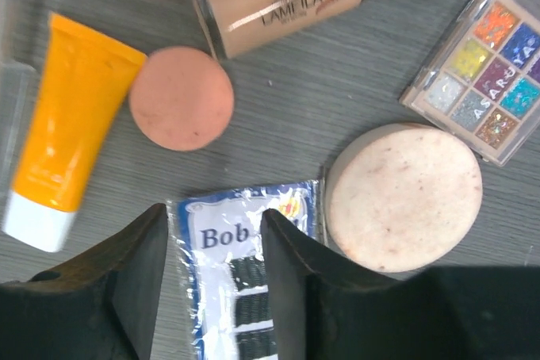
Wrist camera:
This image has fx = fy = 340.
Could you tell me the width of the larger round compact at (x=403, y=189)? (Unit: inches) about 3.6 inches
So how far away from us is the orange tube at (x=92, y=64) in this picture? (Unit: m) about 0.163 meters
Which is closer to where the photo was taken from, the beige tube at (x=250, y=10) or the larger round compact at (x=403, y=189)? the beige tube
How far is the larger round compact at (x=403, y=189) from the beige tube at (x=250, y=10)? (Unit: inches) about 5.0 inches
